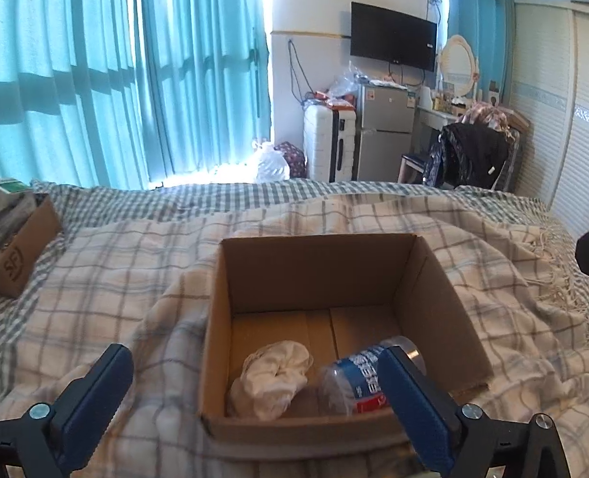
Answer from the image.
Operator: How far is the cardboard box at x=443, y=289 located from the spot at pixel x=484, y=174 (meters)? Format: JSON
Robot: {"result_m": 1.282}
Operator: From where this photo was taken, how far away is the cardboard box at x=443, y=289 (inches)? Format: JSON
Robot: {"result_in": 10.5}
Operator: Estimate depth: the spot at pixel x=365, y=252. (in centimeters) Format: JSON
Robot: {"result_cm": 32.1}
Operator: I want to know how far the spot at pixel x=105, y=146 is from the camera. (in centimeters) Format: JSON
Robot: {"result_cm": 130.0}
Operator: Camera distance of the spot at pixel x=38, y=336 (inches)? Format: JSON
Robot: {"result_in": 10.1}
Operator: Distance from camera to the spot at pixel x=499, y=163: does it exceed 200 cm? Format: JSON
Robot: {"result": false}
